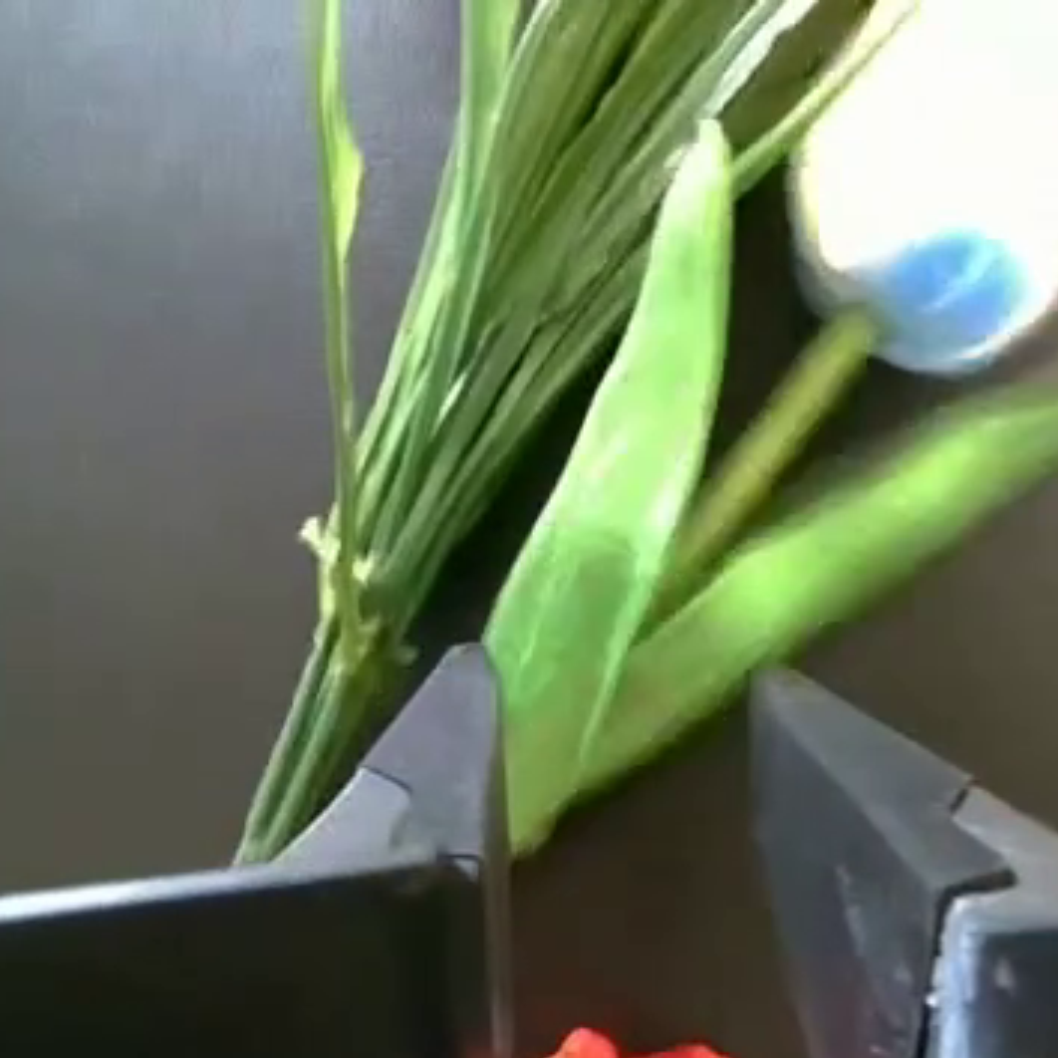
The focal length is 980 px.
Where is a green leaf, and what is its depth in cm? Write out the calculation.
Pixel: (575, 596)
Edges: (566, 466), (680, 513)
Apparent span = √((680 − 566)² + (513 − 466)²) = 123 px
Physical span ≈ 1.5 cm
Depth = focal length × physical span ÷ apparent span = 980 × 1.5 ÷ 123 = 12.0 cm
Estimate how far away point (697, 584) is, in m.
0.13
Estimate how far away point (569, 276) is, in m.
0.13
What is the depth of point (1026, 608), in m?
0.13
